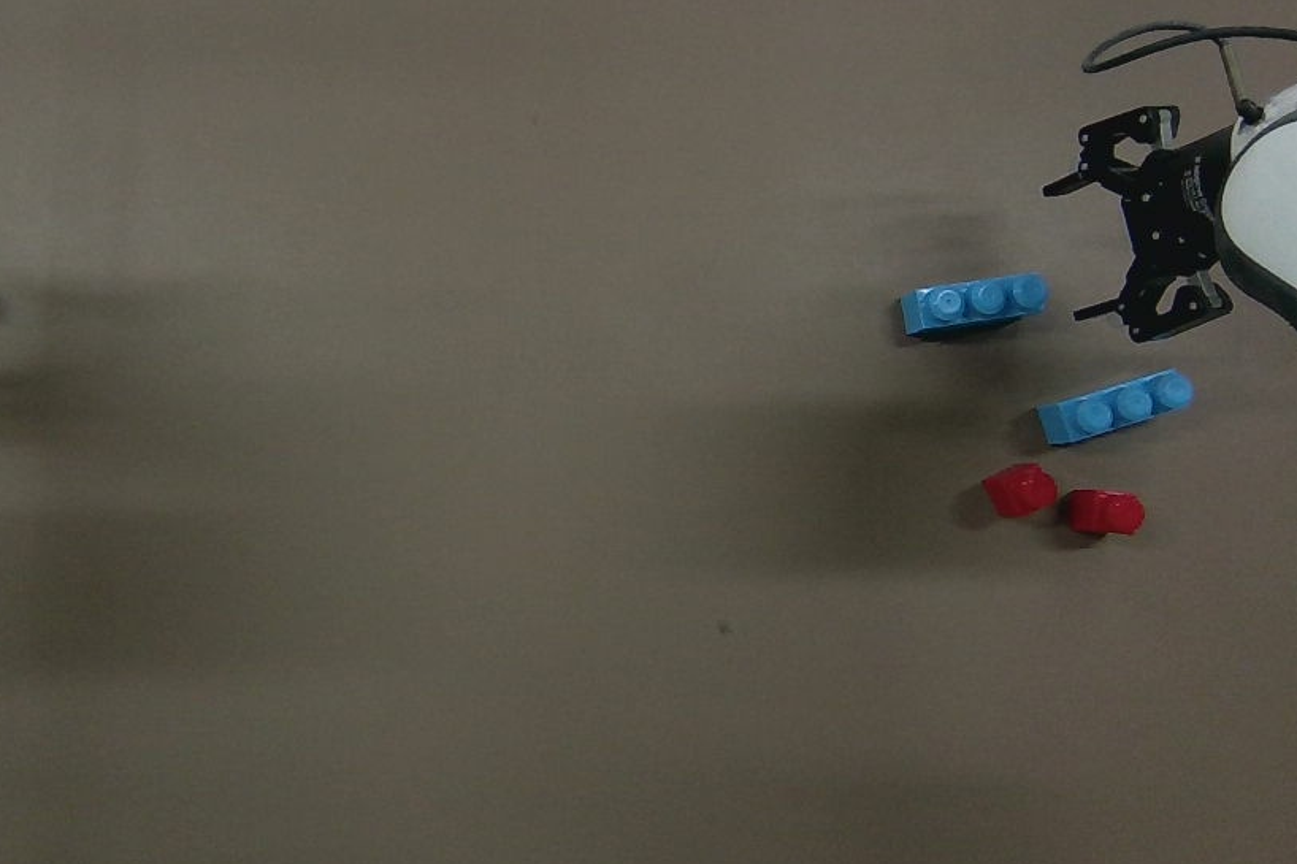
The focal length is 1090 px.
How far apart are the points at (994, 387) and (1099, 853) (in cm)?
35.6
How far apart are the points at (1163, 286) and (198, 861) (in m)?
0.791
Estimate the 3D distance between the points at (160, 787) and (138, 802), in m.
0.020
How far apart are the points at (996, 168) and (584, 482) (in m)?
0.418
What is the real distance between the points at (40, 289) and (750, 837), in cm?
69.0
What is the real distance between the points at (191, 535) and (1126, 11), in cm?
86.1
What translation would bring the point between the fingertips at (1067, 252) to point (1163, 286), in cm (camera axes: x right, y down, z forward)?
2.1, 2.9, -8.1
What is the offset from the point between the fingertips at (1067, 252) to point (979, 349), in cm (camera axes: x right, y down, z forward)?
-3.5, 7.0, 7.0
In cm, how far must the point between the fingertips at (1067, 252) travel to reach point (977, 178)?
11.6
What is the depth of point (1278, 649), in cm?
83.5
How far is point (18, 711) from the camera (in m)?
0.816
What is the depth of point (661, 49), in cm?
88.7
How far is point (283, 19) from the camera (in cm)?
88.9
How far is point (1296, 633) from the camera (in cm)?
83.6
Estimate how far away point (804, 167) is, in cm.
87.7
